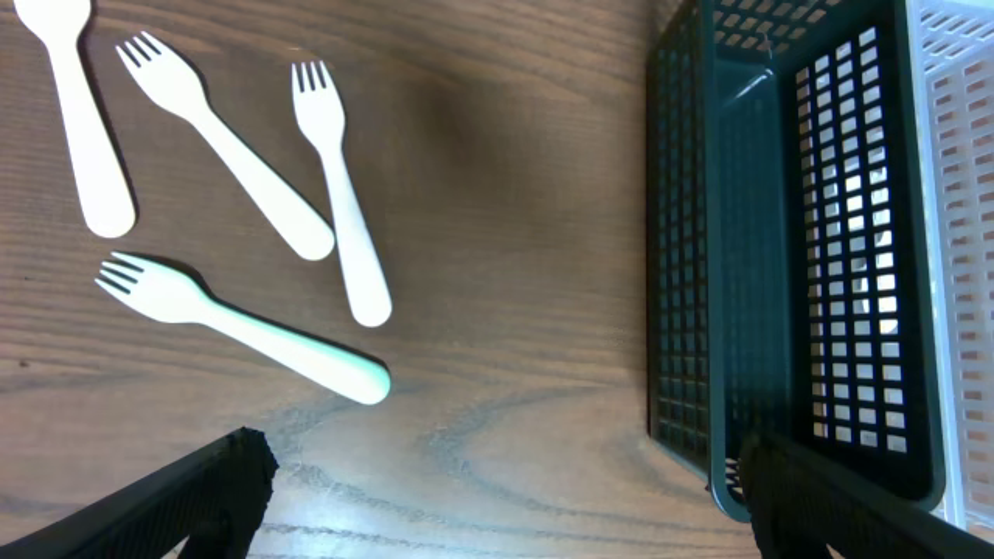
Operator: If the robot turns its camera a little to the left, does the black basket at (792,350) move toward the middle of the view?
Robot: no
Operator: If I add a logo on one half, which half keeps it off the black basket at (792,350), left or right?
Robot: left
